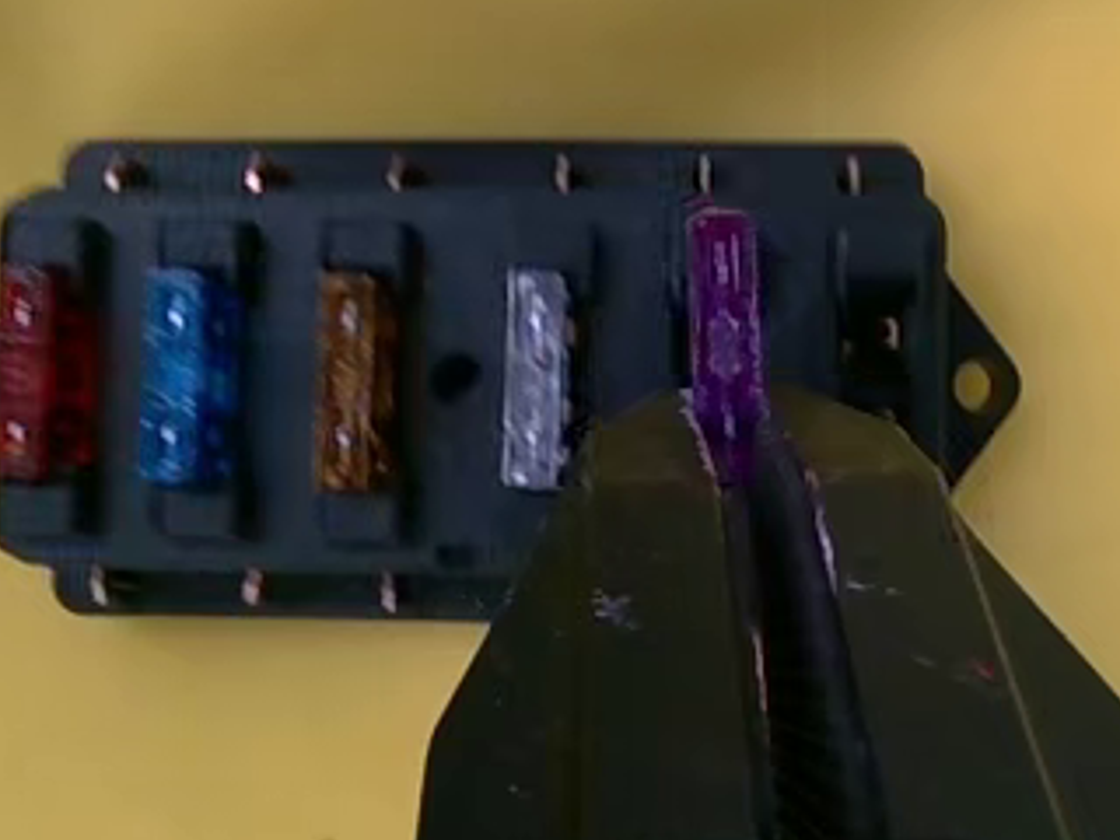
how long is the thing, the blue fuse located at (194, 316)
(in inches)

0.8 inches

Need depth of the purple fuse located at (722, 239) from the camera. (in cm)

10.9 centimetres

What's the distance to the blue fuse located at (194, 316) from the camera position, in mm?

134 millimetres

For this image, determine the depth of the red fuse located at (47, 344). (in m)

0.134 metres

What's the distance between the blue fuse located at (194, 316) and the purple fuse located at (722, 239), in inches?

2.2 inches

